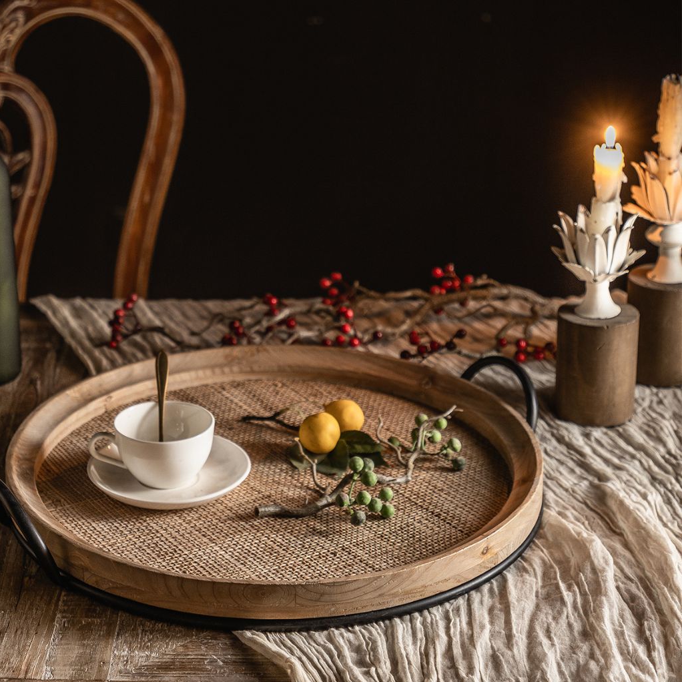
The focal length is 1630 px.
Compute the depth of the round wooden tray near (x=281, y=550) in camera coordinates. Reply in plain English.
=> The camera is 1.24 metres from the round wooden tray near (x=281, y=550).
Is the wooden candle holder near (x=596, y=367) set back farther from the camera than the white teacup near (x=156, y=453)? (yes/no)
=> yes
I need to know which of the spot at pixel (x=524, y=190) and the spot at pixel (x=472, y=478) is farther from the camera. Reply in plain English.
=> The spot at pixel (x=524, y=190).
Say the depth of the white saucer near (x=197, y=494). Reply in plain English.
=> 1.30 metres.
